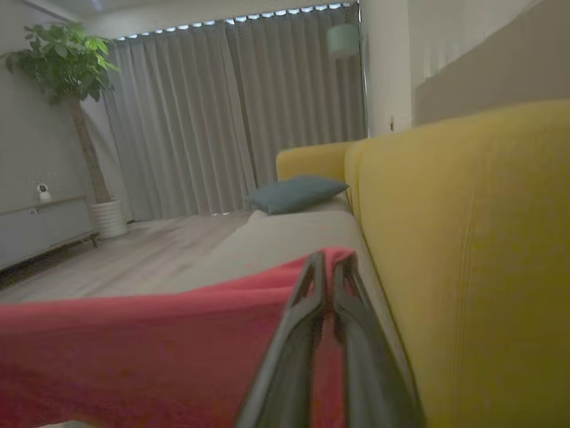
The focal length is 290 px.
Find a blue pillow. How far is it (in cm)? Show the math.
Pixel: (293, 195)
Edges: (254, 206), (339, 181)
Size in pixels = sqrt((339 - 254)^2 + (206 - 181)^2) = 89 px
Real size ≈ 47.9 cm
Distance = focal length * real size / size in pixels = 290 * 47.9 / 89 = 156.1 cm
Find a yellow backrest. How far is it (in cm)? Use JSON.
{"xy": [532, 205], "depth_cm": 27.9}
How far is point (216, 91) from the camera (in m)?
3.32
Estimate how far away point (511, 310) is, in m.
0.31
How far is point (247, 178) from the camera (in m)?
3.56
